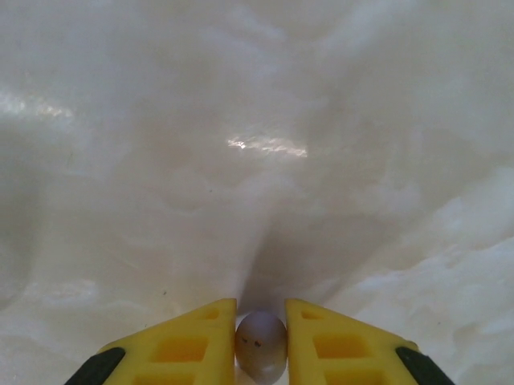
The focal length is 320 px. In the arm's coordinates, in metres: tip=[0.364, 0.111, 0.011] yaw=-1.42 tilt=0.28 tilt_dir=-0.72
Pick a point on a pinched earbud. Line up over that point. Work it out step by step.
Pinched earbud: at (261, 346)
Where the gripper would land: (259, 315)
Offset right in the picture ~ -0.002 m
Offset up in the picture ~ -0.001 m
Picture right, in the arm's axes = (cos(yaw), sin(yaw)) = (cos(-1.42), sin(-1.42)) = (0.150, -0.989)
Picture up, in the arm's axes = (-sin(yaw), cos(yaw)) = (0.989, 0.150)
Move = offset right * picture right + offset up * picture up = -0.002 * (0.150, -0.989) + (-0.001) * (0.989, 0.150) = (-0.001, 0.002) m
Goal = tip + move = (0.364, 0.111) + (-0.001, 0.002) = (0.363, 0.113) m
Length of the move = sqrt((-0.001)**2 + 0.002**2) = 0.002 m
Already lined up (within 0.02 m)? 0.002 < 0.02, so yes
